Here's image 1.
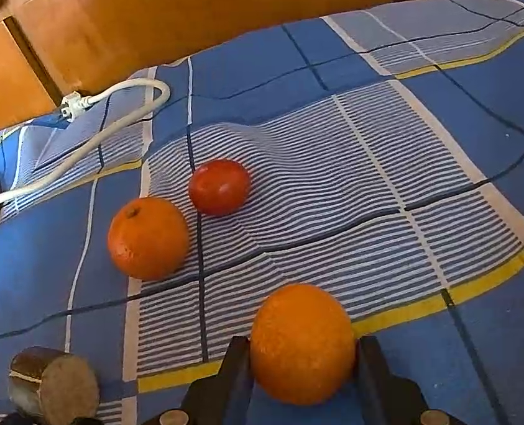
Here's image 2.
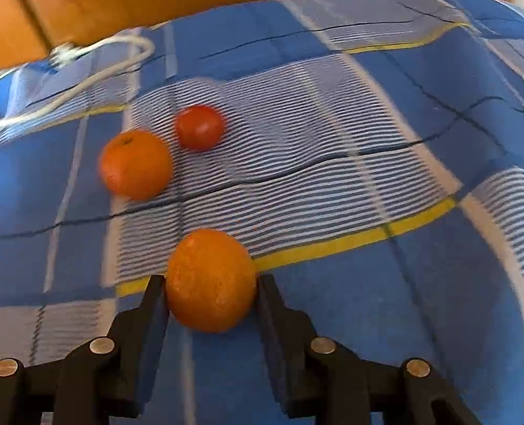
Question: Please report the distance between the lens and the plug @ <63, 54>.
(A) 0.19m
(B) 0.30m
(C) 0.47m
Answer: B

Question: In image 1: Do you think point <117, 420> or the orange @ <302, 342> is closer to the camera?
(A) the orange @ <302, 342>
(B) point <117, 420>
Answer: A

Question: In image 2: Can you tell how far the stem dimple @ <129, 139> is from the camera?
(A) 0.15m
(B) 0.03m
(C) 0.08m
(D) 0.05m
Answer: A

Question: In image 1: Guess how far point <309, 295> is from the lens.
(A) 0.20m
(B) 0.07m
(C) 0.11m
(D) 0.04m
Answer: C

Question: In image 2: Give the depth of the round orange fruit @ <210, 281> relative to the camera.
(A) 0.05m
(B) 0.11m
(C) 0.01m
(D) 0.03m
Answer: B

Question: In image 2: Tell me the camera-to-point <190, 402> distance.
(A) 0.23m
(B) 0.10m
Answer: B

